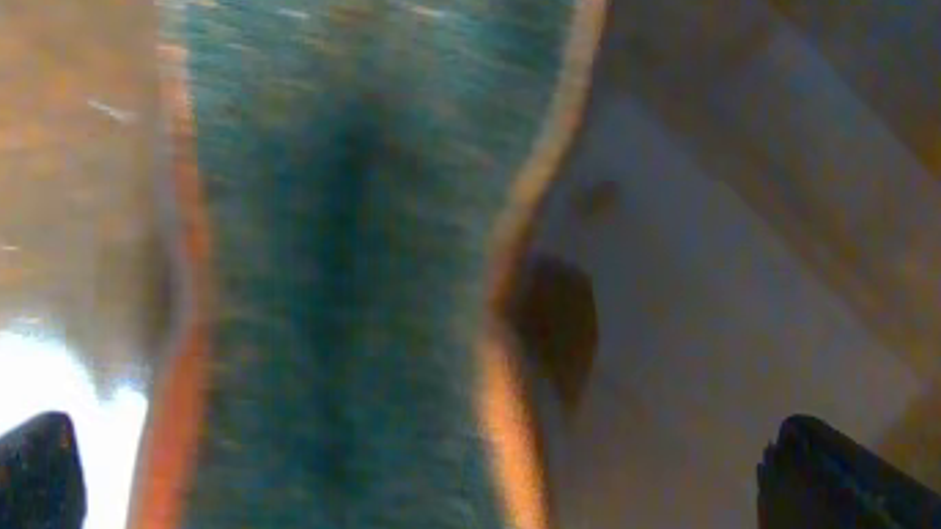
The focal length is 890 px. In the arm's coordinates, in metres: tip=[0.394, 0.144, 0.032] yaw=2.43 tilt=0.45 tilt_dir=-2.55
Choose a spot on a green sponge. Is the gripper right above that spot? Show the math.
Green sponge: at (349, 286)
Going straight down, the gripper lands at: (408, 440)
Gap right in the image ≈ -0.007 m
Gap up in the image ≈ 0.018 m
Image right, in the arm's axes = (cos(yaw), sin(yaw)) = (cos(2.43), sin(2.43)) = (-0.757, 0.653)
Image up, in the arm's axes = (-sin(yaw), cos(yaw)) = (-0.653, -0.757)
Move = gap right × image right + gap up × image up = -0.007 × (-0.757, 0.653) + 0.018 × (-0.653, -0.757) = (-0.006, -0.018) m
New position = tip + move = (0.394, 0.144) + (-0.006, -0.018) = (0.388, 0.126) m
Length of the move = √((-0.006)² + (-0.018)²) = 0.019 m
Lined up (within 0.02 m)? 0.019 < 0.02, so yes
